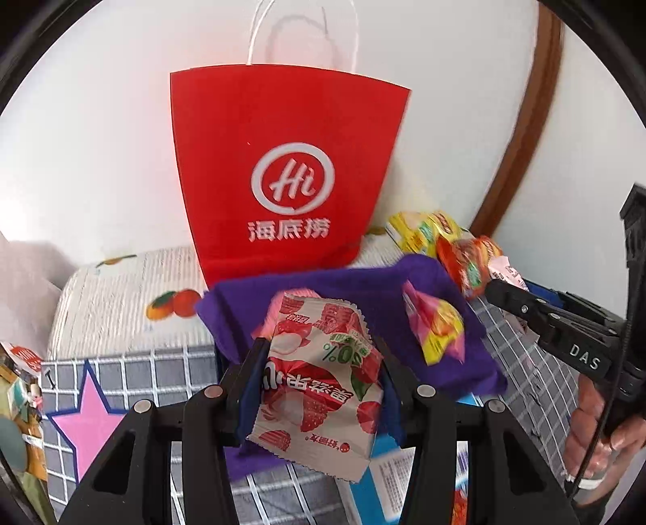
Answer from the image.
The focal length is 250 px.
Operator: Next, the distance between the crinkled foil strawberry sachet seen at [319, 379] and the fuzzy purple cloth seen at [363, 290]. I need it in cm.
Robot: Approximately 26.1 cm
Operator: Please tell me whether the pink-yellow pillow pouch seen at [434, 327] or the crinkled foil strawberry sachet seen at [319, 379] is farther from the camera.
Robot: The pink-yellow pillow pouch
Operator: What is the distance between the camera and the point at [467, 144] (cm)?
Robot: Approximately 39.8 cm
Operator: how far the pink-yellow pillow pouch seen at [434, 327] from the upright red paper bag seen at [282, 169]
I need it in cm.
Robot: Approximately 24.2 cm
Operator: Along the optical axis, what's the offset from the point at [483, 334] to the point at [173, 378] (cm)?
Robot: Approximately -5.9 cm
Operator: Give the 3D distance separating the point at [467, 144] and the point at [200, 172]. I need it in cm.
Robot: Approximately 50.7 cm
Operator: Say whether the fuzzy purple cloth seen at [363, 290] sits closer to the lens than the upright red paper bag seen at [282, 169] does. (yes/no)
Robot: No
